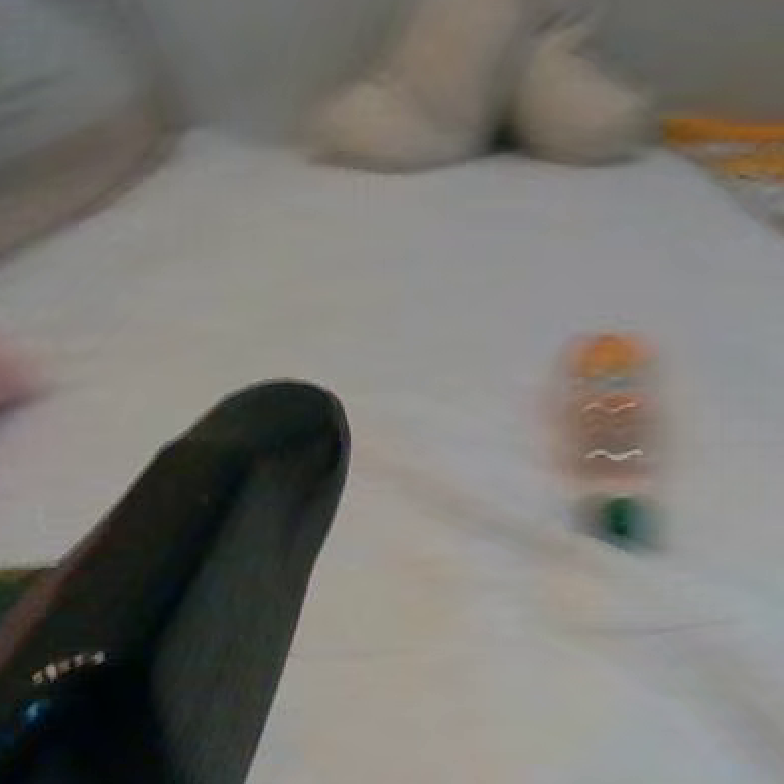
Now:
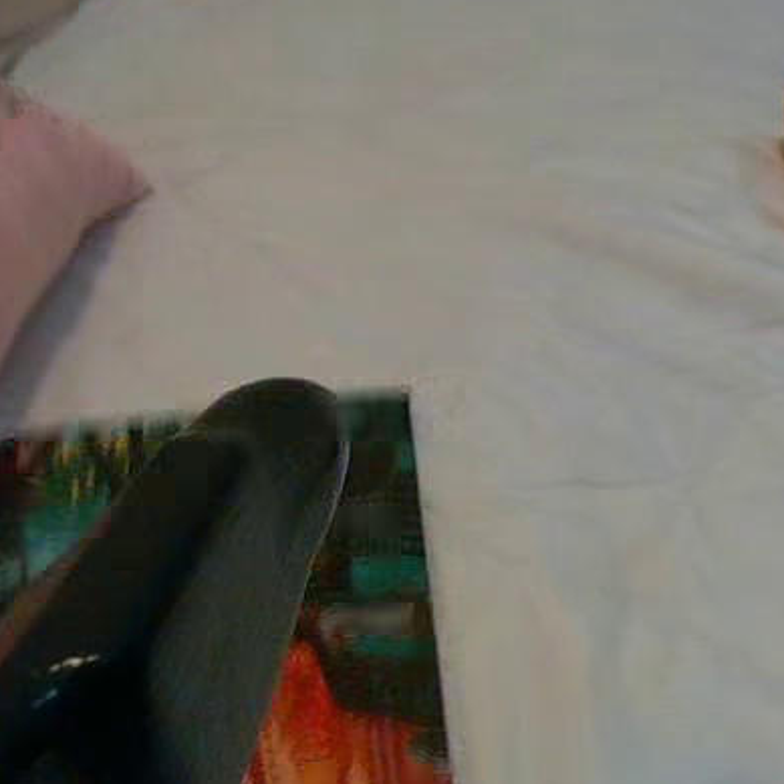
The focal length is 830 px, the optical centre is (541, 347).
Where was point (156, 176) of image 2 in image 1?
[45, 383]
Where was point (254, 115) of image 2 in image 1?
[148, 341]
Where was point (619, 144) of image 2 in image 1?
[434, 386]
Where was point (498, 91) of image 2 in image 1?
[354, 337]
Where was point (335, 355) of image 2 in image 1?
hidden
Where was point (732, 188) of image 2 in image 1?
[509, 428]
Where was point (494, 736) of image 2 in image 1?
out of view
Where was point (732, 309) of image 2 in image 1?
[466, 524]
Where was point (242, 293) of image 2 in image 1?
[75, 483]
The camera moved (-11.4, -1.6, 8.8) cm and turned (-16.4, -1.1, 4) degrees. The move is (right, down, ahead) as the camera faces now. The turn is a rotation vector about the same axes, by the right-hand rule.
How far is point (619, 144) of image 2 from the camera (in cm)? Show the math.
Match in image 1: (434, 386)
Lens distortion: small
Without the rotation = (434, 386) rotated by (16.4, 1.1, -4) degrees = (442, 152)
Shift in x = 442 - 619 = -177 px
Pixels from centre = 442 - 541 = -99 px
Depth = (focal length * move right - pixels from centre * move ahead) / shift = (830 * (-11.4) - (-99) * 8.8) / (-177) = (-9462 - (-871.2)) / (-177) = -8590.8 / (-177) = 48.5 cm
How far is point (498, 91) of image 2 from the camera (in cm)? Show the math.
Match in image 1: (354, 337)
Lens distortion: small
Without the rotation = (354, 337) rotated by (16.4, 1.1, -4) degrees = (354, 106)
Shift in x = 354 - 498 = -144 px
Pixels from centre = 354 - 541 = -187 px
Depth = (focal length * move right - pixels from centre * move ahead) / shift = (830 * (-11.4) - (-187) * 8.8) / (-144) = (-9462 - (-1645.6)) / (-144) = -7816.4 / (-144) = 54.3 cm
